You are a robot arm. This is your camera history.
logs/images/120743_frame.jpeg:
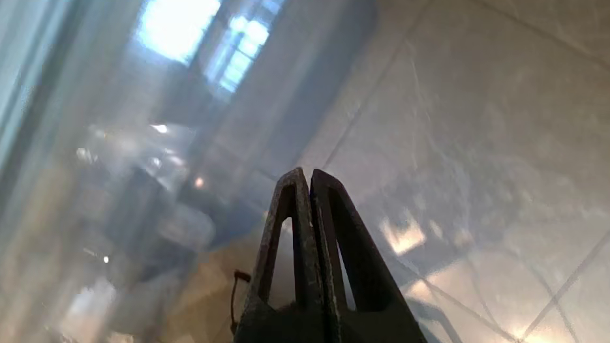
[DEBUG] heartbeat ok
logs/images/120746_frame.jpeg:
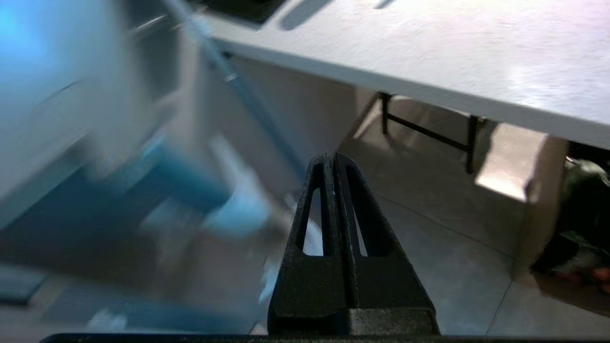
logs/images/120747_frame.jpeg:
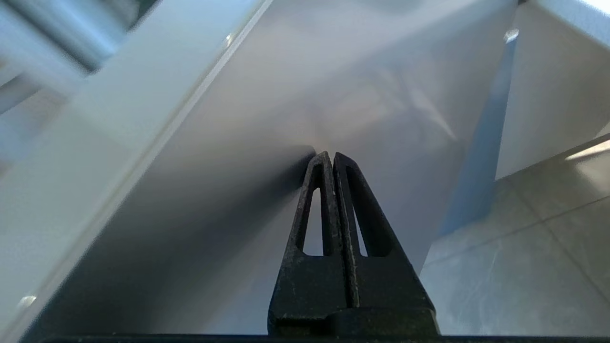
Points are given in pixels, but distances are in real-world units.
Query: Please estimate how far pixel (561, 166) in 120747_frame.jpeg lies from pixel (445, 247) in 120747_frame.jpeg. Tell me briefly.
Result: Just about 46.8 centimeters.
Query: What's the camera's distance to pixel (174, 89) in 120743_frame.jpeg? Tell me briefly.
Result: 39.9 centimeters or so.
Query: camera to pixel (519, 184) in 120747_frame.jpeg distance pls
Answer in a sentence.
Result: The camera is 103.5 centimeters from pixel (519, 184) in 120747_frame.jpeg.
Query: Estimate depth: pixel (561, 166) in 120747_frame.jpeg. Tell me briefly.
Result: 100.9 centimeters.
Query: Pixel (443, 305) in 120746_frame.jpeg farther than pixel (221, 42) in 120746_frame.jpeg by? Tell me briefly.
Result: Just about 37.0 centimeters.
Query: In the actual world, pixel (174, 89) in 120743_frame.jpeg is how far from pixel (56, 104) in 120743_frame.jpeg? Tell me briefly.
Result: 10.6 centimeters
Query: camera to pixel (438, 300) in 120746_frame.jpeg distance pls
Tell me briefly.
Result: 100.2 centimeters or so.
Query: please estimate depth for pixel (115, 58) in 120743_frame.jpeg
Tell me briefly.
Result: 34.0 centimeters or so.
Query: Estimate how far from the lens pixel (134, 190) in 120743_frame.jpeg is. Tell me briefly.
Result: Approximately 42.3 centimeters.
